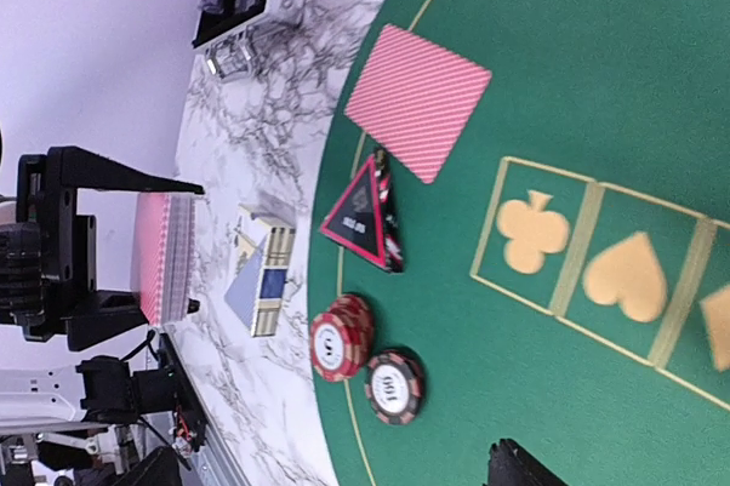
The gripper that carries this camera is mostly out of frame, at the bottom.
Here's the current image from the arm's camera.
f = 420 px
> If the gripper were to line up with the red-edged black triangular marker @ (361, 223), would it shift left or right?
Right, I think.
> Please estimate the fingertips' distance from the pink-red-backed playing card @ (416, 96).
It measures 18.3 cm.
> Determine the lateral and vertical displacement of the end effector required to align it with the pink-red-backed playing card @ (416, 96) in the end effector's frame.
To center the pink-red-backed playing card @ (416, 96) on the tool axis, the gripper moves 4.4 cm right and 7.5 cm up.
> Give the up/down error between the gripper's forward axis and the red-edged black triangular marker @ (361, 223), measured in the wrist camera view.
The red-edged black triangular marker @ (361, 223) is 0.6 cm up.
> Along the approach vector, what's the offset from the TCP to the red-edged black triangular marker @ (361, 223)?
About 15.1 cm, forward only.
